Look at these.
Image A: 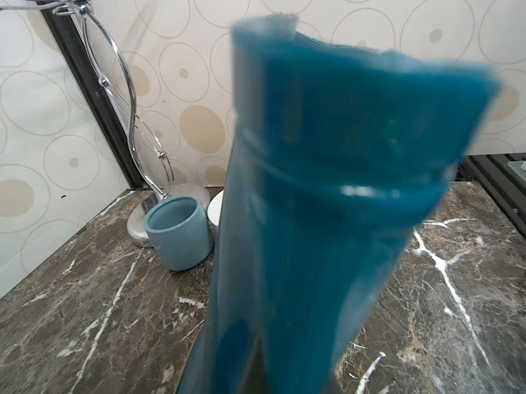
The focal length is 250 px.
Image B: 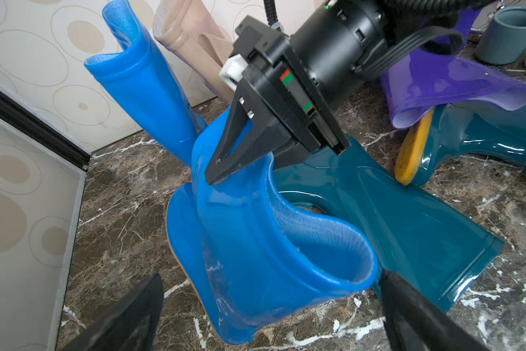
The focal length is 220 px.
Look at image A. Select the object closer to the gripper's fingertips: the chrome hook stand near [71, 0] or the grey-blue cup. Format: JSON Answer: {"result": "grey-blue cup"}
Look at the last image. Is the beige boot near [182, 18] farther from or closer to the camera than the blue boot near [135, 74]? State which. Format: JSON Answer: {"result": "farther"}
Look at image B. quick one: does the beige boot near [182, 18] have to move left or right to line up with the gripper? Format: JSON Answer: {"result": "right"}
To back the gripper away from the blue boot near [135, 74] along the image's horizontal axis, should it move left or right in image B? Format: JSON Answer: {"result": "right"}
